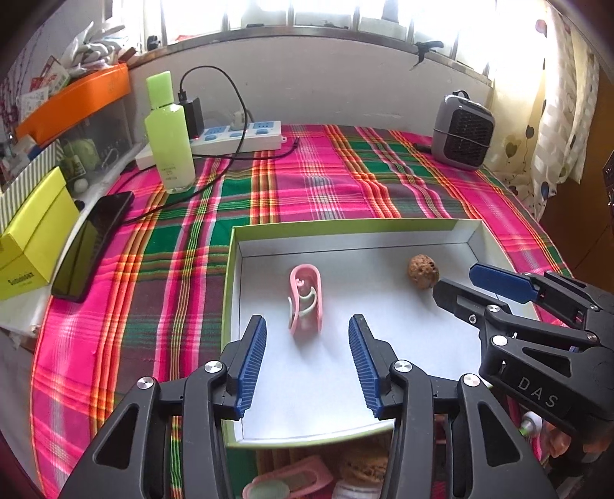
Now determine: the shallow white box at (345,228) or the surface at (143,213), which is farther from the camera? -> The surface at (143,213).
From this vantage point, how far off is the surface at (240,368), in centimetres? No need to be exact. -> 8cm.
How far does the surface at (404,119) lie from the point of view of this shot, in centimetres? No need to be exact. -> 49cm.
